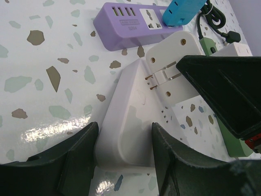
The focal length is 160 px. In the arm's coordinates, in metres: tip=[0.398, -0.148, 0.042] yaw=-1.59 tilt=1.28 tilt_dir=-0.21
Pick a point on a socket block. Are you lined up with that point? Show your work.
Socket block: at (130, 114)
Going straight down, the gripper lands at: (124, 125)
Offset right in the image ~ -0.002 m
Offset up in the image ~ 0.007 m
Image right, in the arm's axes = (cos(yaw), sin(yaw)) = (cos(-1.59), sin(-1.59)) = (-0.019, -1.000)
Image up, in the arm's axes = (-sin(yaw), cos(yaw)) = (1.000, -0.019)
Move = offset right * image right + offset up * image up = -0.002 * (-0.019, -1.000) + 0.007 * (1.000, -0.019) = (0.007, 0.002) m
Target = tip + move = (0.398, -0.148) + (0.007, 0.002) = (0.405, -0.146) m
Length of the move = sqrt(0.007**2 + 0.002**2) = 0.007 m
Lined up (within 0.02 m)? 0.007 < 0.02, so yes
